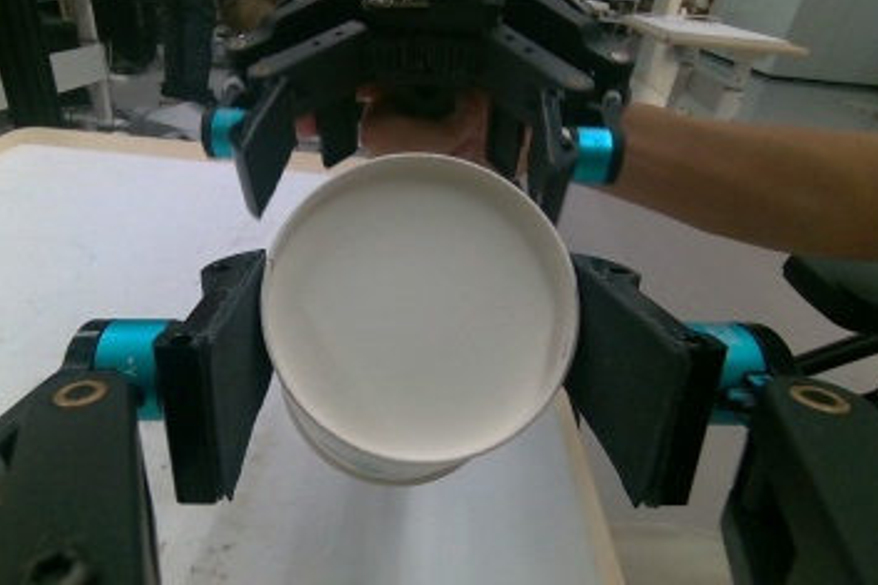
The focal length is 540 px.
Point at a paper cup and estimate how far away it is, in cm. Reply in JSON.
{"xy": [421, 292], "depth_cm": 9.7}
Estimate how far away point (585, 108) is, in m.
0.162
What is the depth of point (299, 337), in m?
0.094
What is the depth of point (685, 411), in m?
0.073
